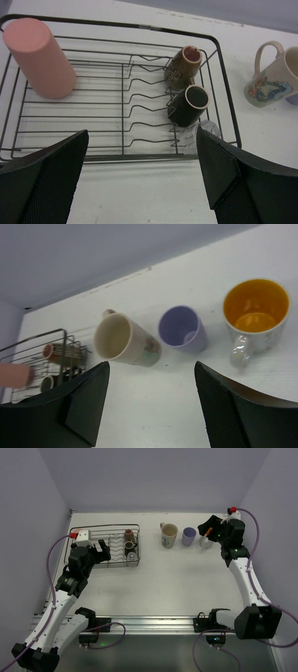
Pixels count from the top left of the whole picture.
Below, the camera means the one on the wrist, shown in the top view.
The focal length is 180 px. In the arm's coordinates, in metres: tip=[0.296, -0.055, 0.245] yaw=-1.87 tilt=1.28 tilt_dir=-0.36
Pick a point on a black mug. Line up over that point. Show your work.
Black mug: at (188, 105)
Spot straight below the gripper: (125, 174)
Error right in the image ≈ 0.099 m
Error up in the image ≈ 0.106 m
Image right, in the arm's axes = (cos(yaw), sin(yaw)) = (cos(-1.87), sin(-1.87)) = (-0.295, -0.956)
Image up, in the arm's axes = (-sin(yaw), cos(yaw)) = (0.956, -0.295)
Move = error right × image right + error up × image up = 0.099 × (-0.295, -0.956) + 0.106 × (0.956, -0.295) = (0.072, -0.126) m
Goal = tip + move = (0.296, -0.055) + (0.072, -0.126) = (0.368, -0.181) m
Length of the move = √(0.072² + (-0.126)²) = 0.145 m
Lined up already (within 0.02 m)? 0.145 ≥ 0.02, so no
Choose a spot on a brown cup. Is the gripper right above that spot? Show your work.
Brown cup: at (184, 65)
Spot straight below the gripper: (125, 174)
Error right in the image ≈ 0.096 m
Error up in the image ≈ 0.192 m
Image right, in the arm's axes = (cos(yaw), sin(yaw)) = (cos(-1.87), sin(-1.87)) = (-0.295, -0.956)
Image up, in the arm's axes = (-sin(yaw), cos(yaw)) = (0.956, -0.295)
Move = error right × image right + error up × image up = 0.096 × (-0.295, -0.956) + 0.192 × (0.956, -0.295) = (0.155, -0.148) m
Goal = tip + move = (0.296, -0.055) + (0.155, -0.148) = (0.451, -0.203) m
Length of the move = √(0.155² + (-0.148)²) = 0.214 m
Lined up (within 0.02 m)? 0.214 ≥ 0.02, so no
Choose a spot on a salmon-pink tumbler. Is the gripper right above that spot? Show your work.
Salmon-pink tumbler: at (39, 58)
Spot straight below the gripper: (125, 174)
Error right in the image ≈ -0.140 m
Error up in the image ≈ 0.142 m
Image right, in the arm's axes = (cos(yaw), sin(yaw)) = (cos(-1.87), sin(-1.87)) = (-0.295, -0.956)
Image up, in the arm's axes = (-sin(yaw), cos(yaw)) = (0.956, -0.295)
Move = error right × image right + error up × image up = -0.140 × (-0.295, -0.956) + 0.142 × (0.956, -0.295) = (0.177, 0.092) m
Goal = tip + move = (0.296, -0.055) + (0.177, 0.092) = (0.473, 0.037) m
Length of the move = √(0.177² + 0.092²) = 0.199 m
Lined up (within 0.02 m)? 0.199 ≥ 0.02, so no
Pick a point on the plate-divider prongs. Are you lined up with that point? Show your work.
Plate-divider prongs: at (151, 97)
Spot straight below the gripper: (125, 174)
Error right in the image ≈ 0.050 m
Error up in the image ≈ 0.173 m
Image right, in the arm's axes = (cos(yaw), sin(yaw)) = (cos(-1.87), sin(-1.87)) = (-0.295, -0.956)
Image up, in the arm's axes = (-sin(yaw), cos(yaw)) = (0.956, -0.295)
Move = error right × image right + error up × image up = 0.050 × (-0.295, -0.956) + 0.173 × (0.956, -0.295) = (0.151, -0.099) m
Goal = tip + move = (0.296, -0.055) + (0.151, -0.099) = (0.447, -0.154) m
Length of the move = √(0.151² + (-0.099)²) = 0.181 m
Lined up (within 0.02 m)? 0.181 ≥ 0.02, so no
